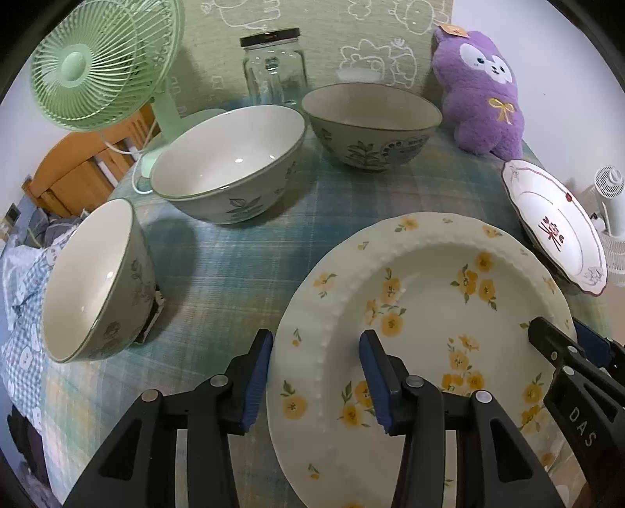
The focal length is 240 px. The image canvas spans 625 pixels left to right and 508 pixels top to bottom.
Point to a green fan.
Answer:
(102,63)

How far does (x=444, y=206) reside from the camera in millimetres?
192

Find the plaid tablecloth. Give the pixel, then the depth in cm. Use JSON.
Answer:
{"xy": [242, 250], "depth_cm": 18.5}

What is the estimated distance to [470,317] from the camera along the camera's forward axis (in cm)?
13.0

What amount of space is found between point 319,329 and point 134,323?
115 mm

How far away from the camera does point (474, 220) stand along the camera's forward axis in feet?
0.450

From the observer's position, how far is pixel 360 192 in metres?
0.206

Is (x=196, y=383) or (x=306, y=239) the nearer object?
(x=196, y=383)

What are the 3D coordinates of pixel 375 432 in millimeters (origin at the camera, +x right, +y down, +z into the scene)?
(31, 82, 101)

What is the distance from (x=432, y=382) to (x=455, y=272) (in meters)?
0.071

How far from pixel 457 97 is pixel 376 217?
0.224 meters

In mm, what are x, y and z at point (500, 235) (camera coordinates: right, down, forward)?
(130, -26, 130)

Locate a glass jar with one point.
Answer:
(273, 70)

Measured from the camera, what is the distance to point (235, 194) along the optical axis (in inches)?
5.12

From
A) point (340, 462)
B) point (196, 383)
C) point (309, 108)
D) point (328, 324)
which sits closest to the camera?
point (340, 462)

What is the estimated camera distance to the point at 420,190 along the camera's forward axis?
20.4cm

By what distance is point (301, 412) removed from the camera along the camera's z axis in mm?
93

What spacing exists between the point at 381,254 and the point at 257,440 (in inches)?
5.31

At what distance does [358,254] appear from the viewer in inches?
5.22

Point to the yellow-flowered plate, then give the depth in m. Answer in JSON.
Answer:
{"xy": [429, 312], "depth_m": 0.135}

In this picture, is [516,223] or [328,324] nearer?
[328,324]
